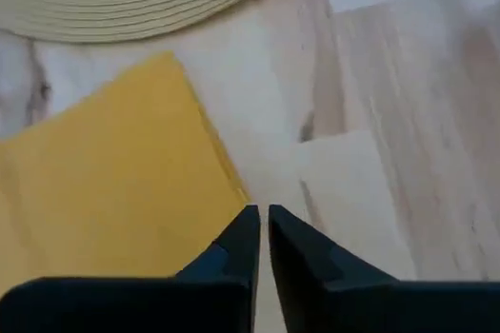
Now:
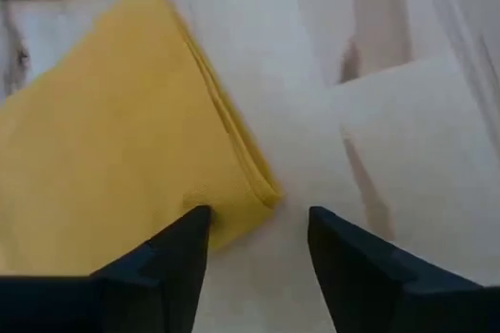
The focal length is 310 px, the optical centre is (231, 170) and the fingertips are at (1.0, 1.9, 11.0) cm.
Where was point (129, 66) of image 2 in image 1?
[145, 112]
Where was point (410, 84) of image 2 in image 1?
[344, 148]
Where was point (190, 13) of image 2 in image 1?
[195, 76]
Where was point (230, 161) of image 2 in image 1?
[230, 199]
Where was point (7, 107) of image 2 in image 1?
[30, 131]
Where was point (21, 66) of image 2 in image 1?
[43, 95]
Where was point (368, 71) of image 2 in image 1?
[318, 136]
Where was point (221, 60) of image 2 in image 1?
[217, 114]
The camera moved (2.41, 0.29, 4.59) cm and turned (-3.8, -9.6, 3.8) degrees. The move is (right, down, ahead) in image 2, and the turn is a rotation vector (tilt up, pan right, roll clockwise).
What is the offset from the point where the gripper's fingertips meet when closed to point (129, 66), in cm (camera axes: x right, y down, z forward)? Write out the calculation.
Match in image 1: (145, 112)
Lens distortion: small
With the camera's turn undone = (145, 112) rotated by (3.8, 9.6, -3.8) degrees = (194, 97)
Shift in x = 194 - 129 = 65 px
Pixels from centre = 194 - 231 = -37 px
Depth = (focal length * move right - pixels from centre * move ahead) / shift = (310 * 2.41 - (-37) * 4.59) / 65 = (747.1 - (-169.83)) / 65 = 916.93 / 65 = 14.1 cm
Right of the camera = (x - centre x) * depth / focal length = (129 - 231) * 14.1 / 310 = -4.6 cm
Down from the camera = (y - centre y) * depth / focal length = (66 - 170) * 14.1 / 310 = -4.7 cm
From the fingertips = (right, down, depth) - fingertips = (-4.6, -4.7, 14.1) - (1.0, 1.9, 11.0) = (-5.6, -6.6, 3.1) cm
Between the fingers? no
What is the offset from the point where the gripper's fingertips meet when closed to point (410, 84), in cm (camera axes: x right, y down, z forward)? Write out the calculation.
Match in image 1: (344, 148)
Lens distortion: small
With the camera's turn undone = (344, 148) rotated by (3.8, 9.6, -3.8) degrees = (406, 115)
Shift in y = 115 - 84 = 31 px
Pixels from centre = 115 - 170 = -55 px
Depth = (focal length * move down - pixels from centre * move ahead) / shift = (310 * 0.29 - (-55) * 4.59) / 31 = (89.9 - (-252.45)) / 31 = 342.35 / 31 = 11.0 cm
Right of the camera: about 6.5 cm
Down from the camera: about -3.1 cm
From the fingertips = (right, down, depth) - fingertips = (6.5, -3.1, 11.0) - (1.0, 1.9, 11.0) = (5.5, -5.0, 0.0) cm
Between the fingers? no
